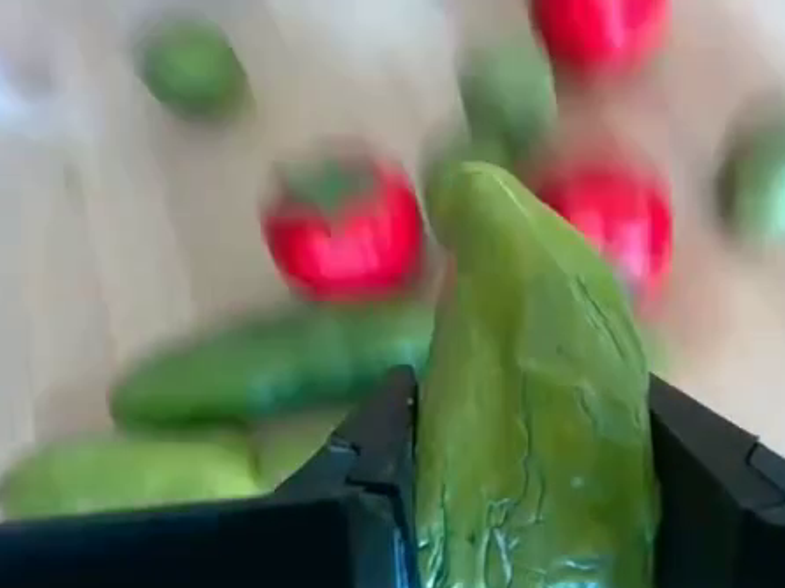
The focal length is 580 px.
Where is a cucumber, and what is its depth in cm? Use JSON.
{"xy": [535, 476], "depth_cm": 7.5}
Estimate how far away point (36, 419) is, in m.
0.281
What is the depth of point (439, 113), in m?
0.314
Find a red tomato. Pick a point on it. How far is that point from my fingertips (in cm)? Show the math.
Where the fingertips would meet: pixel (527, 407), depth ≈ 10.9 cm
Red tomato: pixel (599, 25), depth ≈ 27.1 cm
Forward = object depth - fingertip depth = 27.1 - 10.9 = 16.2 cm
Right of the fingertips ≈ 5.0 cm
Down from the fingertips ≈ -15.3 cm
Straight-line distance = sqrt(forward^2 + right^2 + down^2) = sqrt(16.2^2 + 5.0^2 + (-15.3)^2) = 22.8 cm
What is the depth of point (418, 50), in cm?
33.2
